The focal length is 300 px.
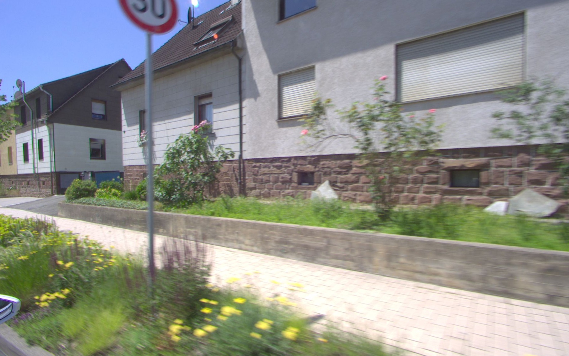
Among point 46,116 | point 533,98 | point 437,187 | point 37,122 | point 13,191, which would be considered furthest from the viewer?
point 13,191

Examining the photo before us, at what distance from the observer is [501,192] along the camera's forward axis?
5.62 meters

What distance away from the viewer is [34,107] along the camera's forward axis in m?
22.3

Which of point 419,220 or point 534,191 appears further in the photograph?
point 534,191

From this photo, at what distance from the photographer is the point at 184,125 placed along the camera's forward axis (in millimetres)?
11548

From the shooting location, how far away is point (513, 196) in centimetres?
554

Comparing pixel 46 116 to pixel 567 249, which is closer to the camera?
pixel 567 249

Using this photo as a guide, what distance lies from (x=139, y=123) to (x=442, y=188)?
12.6 m

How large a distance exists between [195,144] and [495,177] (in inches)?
302

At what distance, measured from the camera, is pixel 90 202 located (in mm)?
10600

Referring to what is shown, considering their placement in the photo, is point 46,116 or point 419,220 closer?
point 419,220

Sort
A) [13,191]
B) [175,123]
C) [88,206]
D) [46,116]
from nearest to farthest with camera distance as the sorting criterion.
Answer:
[88,206] < [175,123] < [46,116] < [13,191]

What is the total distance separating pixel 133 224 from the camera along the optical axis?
28.0 feet

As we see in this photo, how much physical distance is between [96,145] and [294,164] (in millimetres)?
24443

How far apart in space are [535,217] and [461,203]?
64.6 inches

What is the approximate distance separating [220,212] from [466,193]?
17.0ft

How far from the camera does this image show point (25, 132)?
78.6ft

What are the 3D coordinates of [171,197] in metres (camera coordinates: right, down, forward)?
(-3.74, 0.61, 9.78)

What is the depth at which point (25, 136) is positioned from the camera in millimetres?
24026

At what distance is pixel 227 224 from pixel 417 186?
13.7 ft

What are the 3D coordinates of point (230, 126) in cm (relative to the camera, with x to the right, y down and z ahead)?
(-182, -165, 1000)

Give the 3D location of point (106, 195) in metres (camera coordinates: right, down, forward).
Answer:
(-6.88, 0.66, 11.44)

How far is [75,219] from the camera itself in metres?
10.8
